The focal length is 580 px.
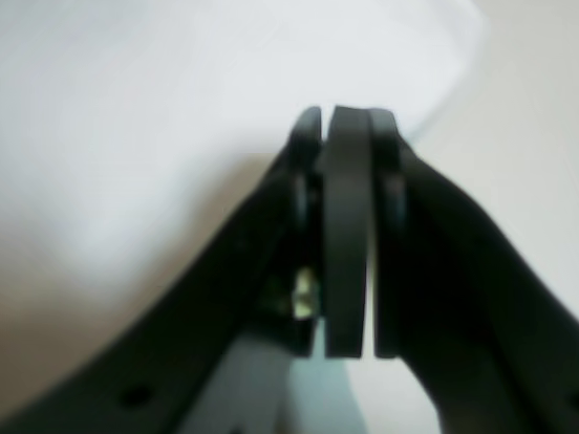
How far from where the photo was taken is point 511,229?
0.610 ft

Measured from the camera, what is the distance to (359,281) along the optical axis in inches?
3.75

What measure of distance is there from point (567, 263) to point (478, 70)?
0.076 m

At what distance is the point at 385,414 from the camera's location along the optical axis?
17.4 centimetres

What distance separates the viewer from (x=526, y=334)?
6.3 cm

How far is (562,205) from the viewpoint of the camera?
0.613 ft

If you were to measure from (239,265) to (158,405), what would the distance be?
0.025 meters

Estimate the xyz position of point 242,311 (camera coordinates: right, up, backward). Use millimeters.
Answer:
(-5, -12, -72)

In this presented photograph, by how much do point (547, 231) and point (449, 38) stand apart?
0.252 ft

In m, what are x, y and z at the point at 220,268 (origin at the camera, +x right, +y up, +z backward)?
(-0.009, -0.007, -0.080)

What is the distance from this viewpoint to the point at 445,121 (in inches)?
7.77

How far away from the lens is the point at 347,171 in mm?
96

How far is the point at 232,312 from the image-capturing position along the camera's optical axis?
0.072 metres

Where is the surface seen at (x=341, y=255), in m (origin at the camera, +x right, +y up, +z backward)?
(0.009, -0.006, -0.094)

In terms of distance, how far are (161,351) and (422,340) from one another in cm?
4.3

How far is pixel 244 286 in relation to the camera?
0.248 feet
